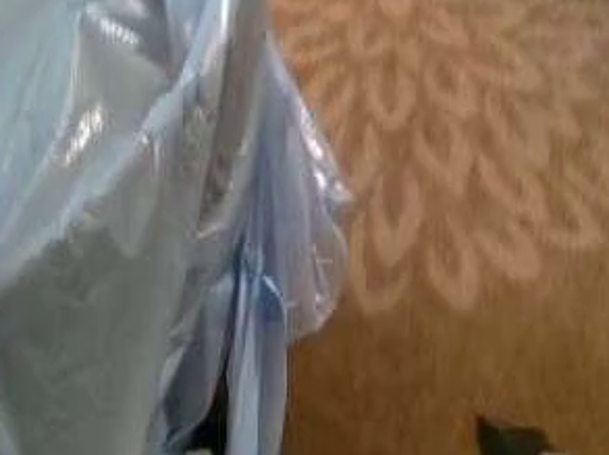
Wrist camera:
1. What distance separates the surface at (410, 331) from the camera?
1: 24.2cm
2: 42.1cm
2
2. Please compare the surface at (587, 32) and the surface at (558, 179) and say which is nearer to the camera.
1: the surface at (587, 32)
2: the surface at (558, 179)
2
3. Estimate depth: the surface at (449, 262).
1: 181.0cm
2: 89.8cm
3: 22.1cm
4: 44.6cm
4
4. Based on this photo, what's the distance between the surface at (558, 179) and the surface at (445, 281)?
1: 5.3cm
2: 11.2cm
2
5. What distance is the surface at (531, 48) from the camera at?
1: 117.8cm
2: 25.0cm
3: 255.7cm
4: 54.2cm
4
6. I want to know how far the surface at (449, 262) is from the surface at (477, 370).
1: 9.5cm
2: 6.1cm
2
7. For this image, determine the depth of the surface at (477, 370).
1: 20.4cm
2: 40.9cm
2
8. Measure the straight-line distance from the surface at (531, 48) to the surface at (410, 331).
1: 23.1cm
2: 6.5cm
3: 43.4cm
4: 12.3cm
1
